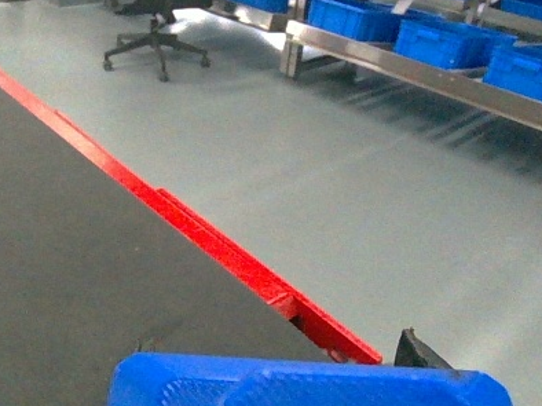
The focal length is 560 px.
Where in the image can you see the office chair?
[153,14]

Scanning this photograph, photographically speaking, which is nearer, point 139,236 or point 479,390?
point 479,390

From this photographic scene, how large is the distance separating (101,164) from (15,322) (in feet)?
0.946

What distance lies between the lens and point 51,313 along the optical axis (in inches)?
17.95

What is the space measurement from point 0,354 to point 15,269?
0.110 meters

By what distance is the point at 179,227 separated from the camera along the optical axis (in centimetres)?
59.2

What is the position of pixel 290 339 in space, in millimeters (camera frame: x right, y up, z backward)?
(16, -115, -465)

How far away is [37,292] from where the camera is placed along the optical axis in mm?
475

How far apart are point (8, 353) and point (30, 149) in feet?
1.192

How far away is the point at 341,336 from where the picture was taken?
485mm

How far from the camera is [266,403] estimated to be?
6.4 cm

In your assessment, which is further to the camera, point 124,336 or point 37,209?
point 37,209

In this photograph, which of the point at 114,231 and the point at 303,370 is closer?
the point at 303,370

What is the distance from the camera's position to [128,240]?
0.558 m

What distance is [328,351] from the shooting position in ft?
1.636

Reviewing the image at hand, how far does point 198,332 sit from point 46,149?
38.6 cm

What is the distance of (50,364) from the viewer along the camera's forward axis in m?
0.408

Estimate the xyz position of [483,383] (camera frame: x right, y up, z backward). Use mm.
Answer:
(26, -23, -70)
